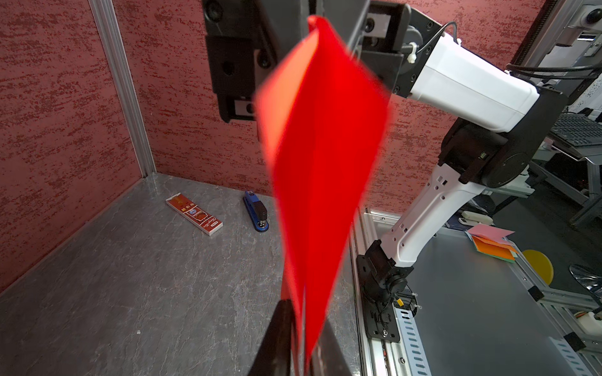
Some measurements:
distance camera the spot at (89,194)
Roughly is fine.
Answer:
0.58 m, roughly.
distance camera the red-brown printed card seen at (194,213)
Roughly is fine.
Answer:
0.63 m, roughly.
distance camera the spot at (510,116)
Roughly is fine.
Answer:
0.26 m, roughly.
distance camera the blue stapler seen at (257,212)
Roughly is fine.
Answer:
0.64 m, roughly.
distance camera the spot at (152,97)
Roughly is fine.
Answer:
0.65 m, roughly.
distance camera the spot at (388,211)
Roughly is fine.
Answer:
0.79 m, roughly.
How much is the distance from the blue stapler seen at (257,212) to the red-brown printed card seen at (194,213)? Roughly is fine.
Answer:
roughly 0.18 m
